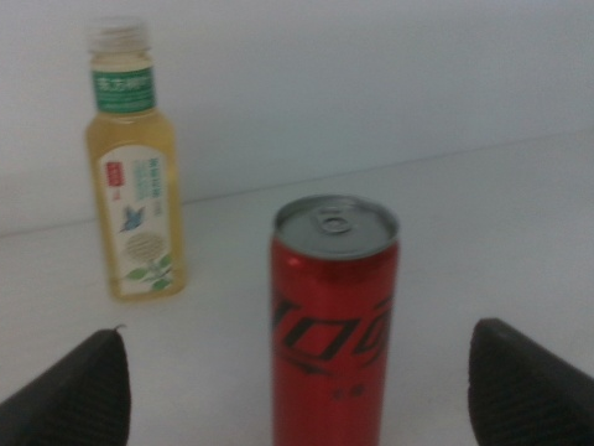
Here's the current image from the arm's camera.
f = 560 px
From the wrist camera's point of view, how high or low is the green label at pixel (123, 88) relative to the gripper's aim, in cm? 2.1 up
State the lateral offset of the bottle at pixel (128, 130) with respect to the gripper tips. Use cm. 10.7 to the left
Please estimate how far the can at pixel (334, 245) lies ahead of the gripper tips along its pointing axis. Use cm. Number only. 11.7
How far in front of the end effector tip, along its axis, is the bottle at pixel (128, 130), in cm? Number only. 28.2
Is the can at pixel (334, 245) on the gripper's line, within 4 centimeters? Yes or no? Yes.
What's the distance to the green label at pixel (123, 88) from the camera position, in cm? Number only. 37.7
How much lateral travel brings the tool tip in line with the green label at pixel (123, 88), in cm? 10.8 to the left
